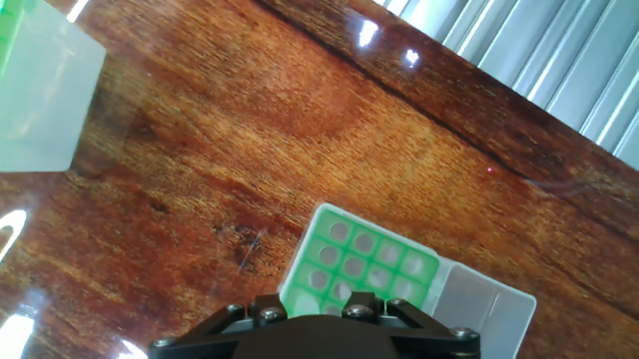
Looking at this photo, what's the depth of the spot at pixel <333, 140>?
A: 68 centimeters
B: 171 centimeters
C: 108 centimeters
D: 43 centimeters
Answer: D: 43 centimeters
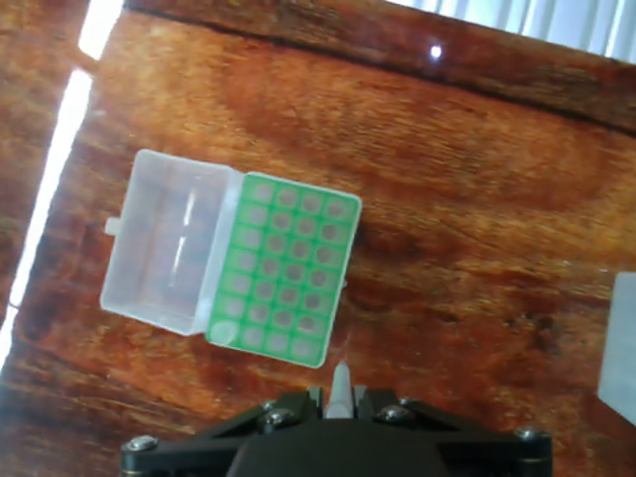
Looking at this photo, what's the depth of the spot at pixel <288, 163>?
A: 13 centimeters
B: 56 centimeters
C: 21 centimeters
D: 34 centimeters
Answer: B: 56 centimeters
